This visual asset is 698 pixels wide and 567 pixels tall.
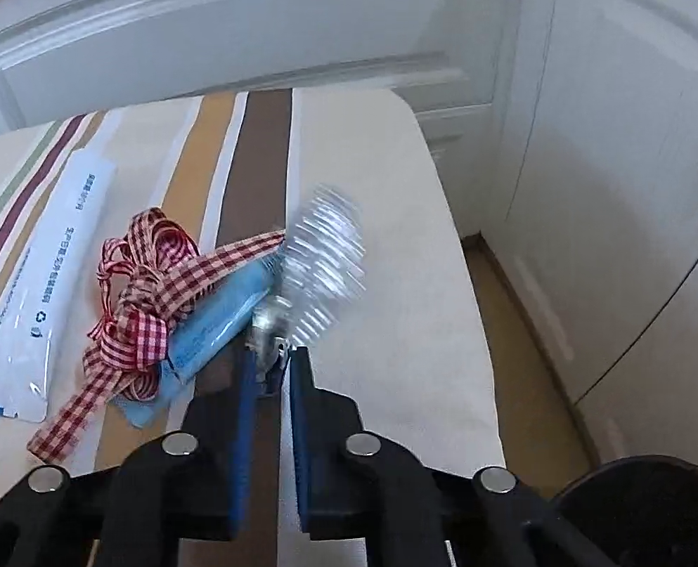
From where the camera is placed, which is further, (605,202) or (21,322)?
(605,202)

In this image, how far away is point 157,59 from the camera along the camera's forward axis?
42.7cm

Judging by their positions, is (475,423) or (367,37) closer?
(475,423)

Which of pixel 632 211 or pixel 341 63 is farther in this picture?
pixel 341 63

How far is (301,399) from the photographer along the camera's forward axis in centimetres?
9.9

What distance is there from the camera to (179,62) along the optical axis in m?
0.440

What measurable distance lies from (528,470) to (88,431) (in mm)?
731

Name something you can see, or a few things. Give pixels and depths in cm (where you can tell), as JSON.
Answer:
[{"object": "crinkled clear wrapper", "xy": [322, 258]}, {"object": "long white sachet", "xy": [48, 293], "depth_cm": 14.1}, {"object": "red checked ribbon", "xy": [147, 307], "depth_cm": 11.5}, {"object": "blue packet", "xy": [214, 328], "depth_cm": 13.9}, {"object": "cloth", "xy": [379, 194], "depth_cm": 19.7}, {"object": "dark bin", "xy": [681, 532]}]

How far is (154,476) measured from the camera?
6.6 centimetres

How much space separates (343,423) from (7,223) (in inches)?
8.88

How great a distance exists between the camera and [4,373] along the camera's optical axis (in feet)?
0.409

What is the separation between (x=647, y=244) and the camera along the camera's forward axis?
0.439 meters

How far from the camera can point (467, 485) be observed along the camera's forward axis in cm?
7.7

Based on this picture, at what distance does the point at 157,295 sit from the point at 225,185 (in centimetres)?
9.9

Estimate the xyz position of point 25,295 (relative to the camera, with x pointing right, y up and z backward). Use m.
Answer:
(-0.128, -0.007, -0.138)

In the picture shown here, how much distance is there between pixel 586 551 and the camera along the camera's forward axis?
5.5cm

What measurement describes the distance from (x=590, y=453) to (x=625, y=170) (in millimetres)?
465

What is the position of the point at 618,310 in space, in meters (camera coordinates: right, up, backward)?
(0.378, -0.042, -0.518)
